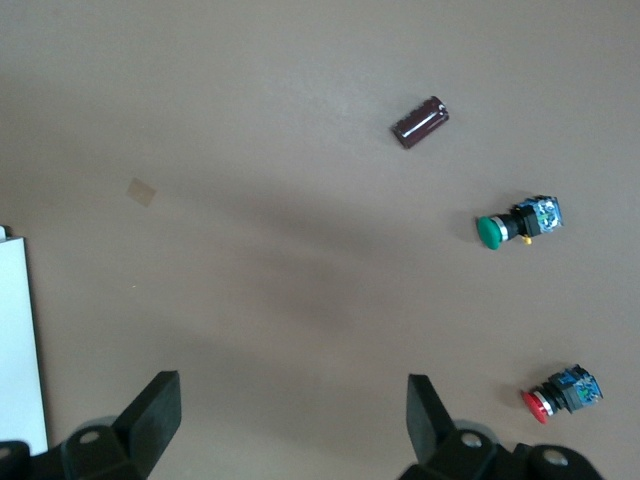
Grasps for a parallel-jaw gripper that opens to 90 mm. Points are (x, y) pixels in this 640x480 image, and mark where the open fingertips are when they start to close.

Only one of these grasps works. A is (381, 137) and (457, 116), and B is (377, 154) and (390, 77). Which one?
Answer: A

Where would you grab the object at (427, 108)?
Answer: [[404, 104], [432, 143]]

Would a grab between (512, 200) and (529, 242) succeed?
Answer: Yes

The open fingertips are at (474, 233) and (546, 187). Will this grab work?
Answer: Yes

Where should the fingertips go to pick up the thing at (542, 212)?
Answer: [[509, 197], [523, 249]]

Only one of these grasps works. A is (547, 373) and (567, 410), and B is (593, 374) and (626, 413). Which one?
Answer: A

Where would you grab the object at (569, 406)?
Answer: [[541, 375], [565, 413]]

